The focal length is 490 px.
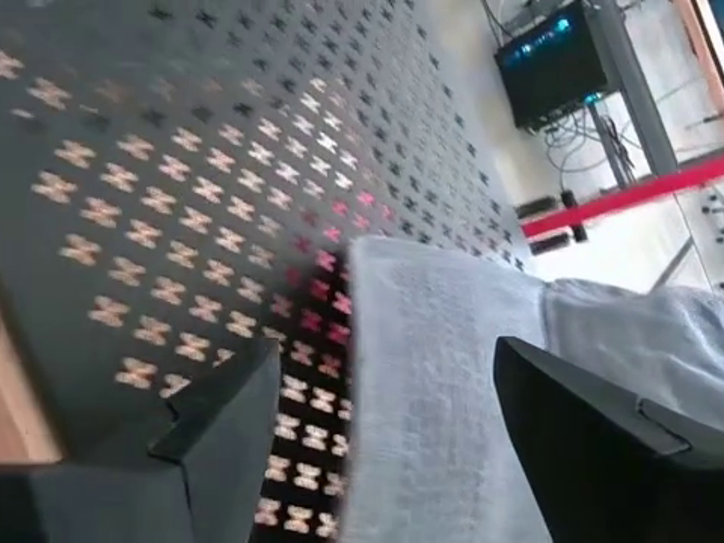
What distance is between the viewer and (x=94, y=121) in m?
0.123

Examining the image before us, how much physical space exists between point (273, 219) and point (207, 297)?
0.132 ft

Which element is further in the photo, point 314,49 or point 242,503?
point 314,49

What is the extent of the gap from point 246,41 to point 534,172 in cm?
257.7

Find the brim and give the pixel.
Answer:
(427,385)

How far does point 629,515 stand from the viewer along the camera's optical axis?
0.065 meters

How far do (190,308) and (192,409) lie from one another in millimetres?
64

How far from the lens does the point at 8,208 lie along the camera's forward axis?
10.4cm

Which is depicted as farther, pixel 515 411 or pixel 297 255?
pixel 297 255

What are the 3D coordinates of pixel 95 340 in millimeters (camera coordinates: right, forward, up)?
(-61, 110, -16)

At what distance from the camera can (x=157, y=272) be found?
0.126 m

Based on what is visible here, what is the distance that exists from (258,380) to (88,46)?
10.6cm

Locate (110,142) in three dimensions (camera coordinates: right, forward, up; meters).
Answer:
(-0.066, 0.126, 0.034)

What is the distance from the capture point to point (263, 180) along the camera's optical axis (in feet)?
0.543

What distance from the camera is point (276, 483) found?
0.455 feet

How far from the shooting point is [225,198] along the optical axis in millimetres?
151

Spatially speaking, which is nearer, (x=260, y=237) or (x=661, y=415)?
(x=661, y=415)

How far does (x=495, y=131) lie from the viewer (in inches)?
93.11
